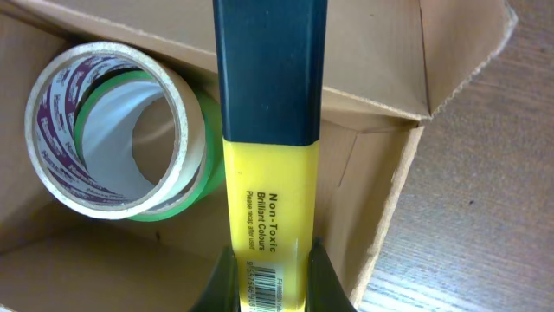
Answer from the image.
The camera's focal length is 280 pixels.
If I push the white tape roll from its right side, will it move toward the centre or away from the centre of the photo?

Away from the centre.

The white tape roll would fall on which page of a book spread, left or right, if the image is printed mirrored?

Right.

